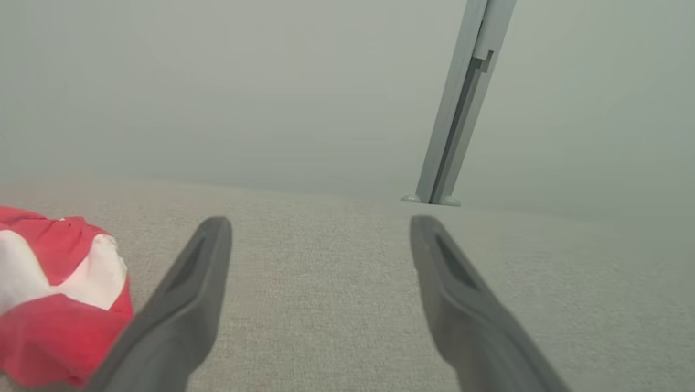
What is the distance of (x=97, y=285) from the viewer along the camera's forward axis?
24.3 cm

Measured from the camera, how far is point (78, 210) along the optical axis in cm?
37.5

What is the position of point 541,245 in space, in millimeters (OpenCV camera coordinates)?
(184, 47, 442)

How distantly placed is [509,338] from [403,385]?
0.671 ft

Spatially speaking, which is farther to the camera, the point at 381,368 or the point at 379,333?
the point at 379,333

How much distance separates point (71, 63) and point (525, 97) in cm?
71.9

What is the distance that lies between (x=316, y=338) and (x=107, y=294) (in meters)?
0.12

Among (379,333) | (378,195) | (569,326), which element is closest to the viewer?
(379,333)

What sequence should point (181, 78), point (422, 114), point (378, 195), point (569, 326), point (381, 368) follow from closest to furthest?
point (381, 368) < point (569, 326) < point (181, 78) < point (422, 114) < point (378, 195)

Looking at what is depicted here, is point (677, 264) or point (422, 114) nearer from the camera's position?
point (677, 264)

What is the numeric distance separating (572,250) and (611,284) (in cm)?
5.4

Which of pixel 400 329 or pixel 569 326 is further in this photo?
pixel 569 326

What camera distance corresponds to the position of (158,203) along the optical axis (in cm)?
40.3

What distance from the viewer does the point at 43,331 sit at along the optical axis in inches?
7.33

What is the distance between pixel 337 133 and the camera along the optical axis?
750 mm

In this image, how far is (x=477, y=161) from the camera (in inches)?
31.82

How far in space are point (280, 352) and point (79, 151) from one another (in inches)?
24.92

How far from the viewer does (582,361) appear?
30.1 centimetres

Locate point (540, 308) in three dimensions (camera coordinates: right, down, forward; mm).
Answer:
(141, 82, 344)

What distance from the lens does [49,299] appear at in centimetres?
18.8

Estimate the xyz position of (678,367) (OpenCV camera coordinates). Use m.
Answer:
(0.220, 0.114, 0.312)

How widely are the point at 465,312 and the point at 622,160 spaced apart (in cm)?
88.0

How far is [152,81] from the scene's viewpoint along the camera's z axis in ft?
2.23
